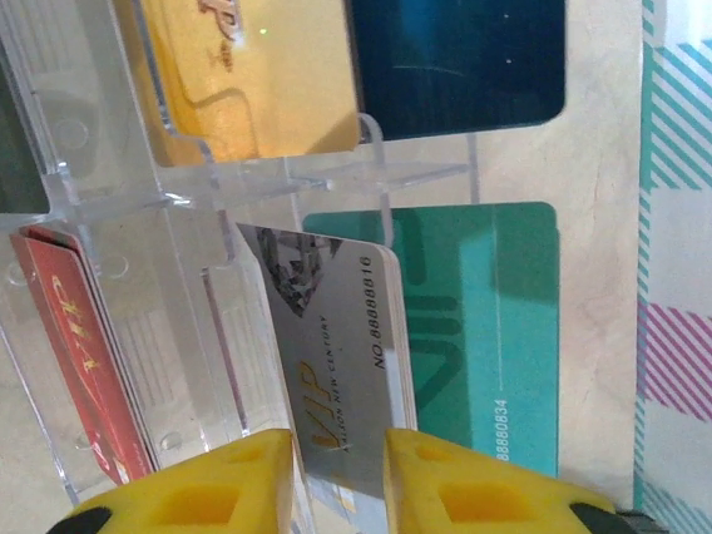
What's the camera's distance to the grey-white credit card at (x=335, y=356)? Use centimetres. Just the number. -> 10.5
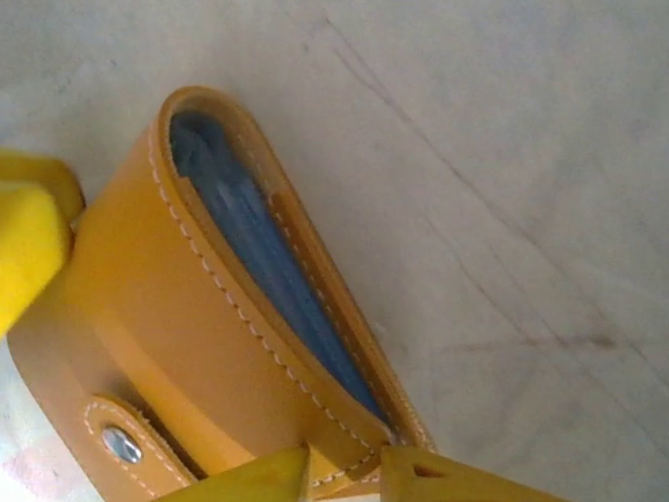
What's the camera's distance to the point at (x=83, y=208)? Use centimetres. Just the number. -> 14.0
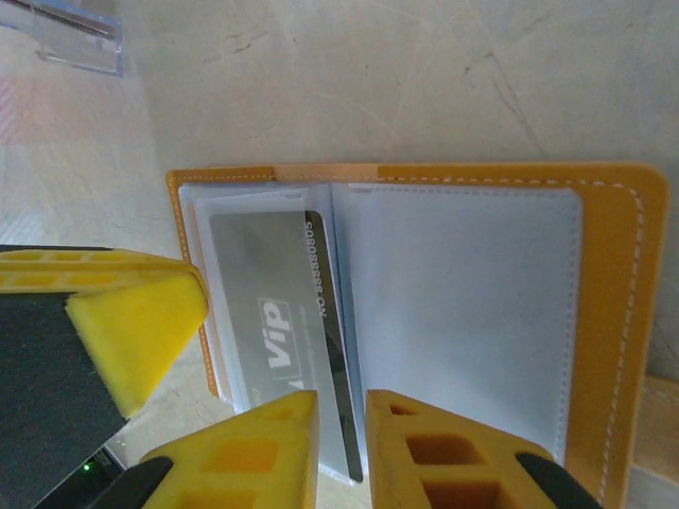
What's the camera's distance to the point at (x=390, y=329)? Use centimetres. Just the number. -> 11.6
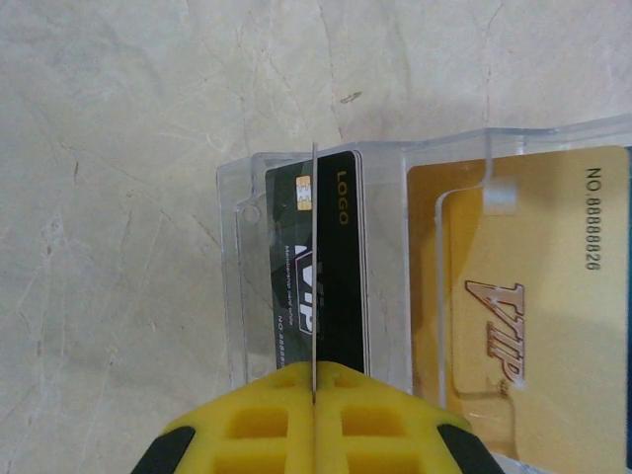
What's the camera's distance to the point at (x=478, y=434)? Use centimetres. Just the number. -> 11.3
